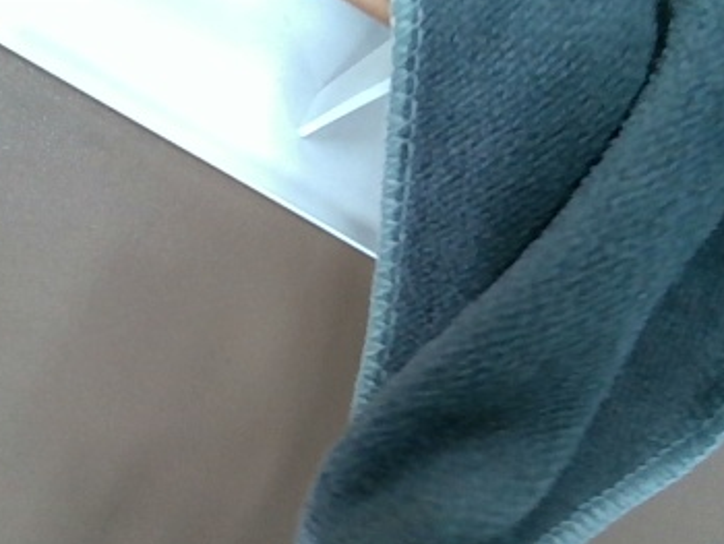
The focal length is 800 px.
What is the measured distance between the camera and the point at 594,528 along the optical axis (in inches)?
5.24

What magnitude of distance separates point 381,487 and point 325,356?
15.7 cm

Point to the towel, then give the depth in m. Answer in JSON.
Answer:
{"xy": [598, 286], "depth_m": 0.135}

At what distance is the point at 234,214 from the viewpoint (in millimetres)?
269

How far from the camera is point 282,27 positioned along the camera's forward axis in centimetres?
26.5

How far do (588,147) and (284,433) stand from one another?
0.170 metres

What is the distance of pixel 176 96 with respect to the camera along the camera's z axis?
0.259 meters

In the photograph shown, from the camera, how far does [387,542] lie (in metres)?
0.122

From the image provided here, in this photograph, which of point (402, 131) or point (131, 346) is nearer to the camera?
point (402, 131)

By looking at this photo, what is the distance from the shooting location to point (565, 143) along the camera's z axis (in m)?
0.146

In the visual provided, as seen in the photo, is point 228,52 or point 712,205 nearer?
point 712,205

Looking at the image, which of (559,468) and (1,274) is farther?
(1,274)

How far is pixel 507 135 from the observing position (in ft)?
0.470

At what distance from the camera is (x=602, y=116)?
0.148m

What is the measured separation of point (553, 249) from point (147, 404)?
0.174 m

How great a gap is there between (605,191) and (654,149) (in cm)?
1.1

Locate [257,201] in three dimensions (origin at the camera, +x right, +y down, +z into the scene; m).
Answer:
(-0.036, -0.024, 0.270)

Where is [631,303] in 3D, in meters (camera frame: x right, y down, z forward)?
(0.044, 0.005, 0.138)
